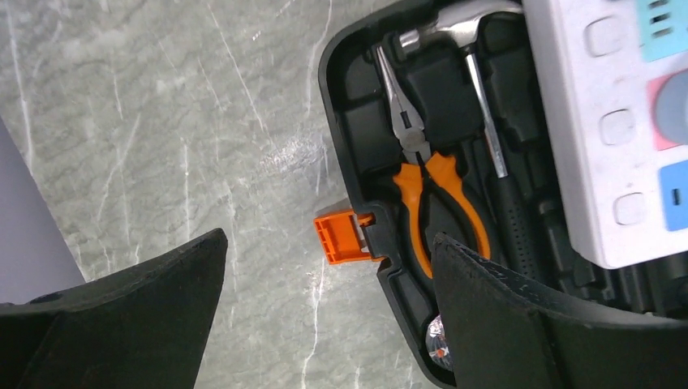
To be level with the light blue power strip seen at <658, 34>, the gripper must still advance 2.9 in.
The left/right displacement of the light blue power strip seen at <658, 34> relative to the tool tip is 5.7 in to the right.
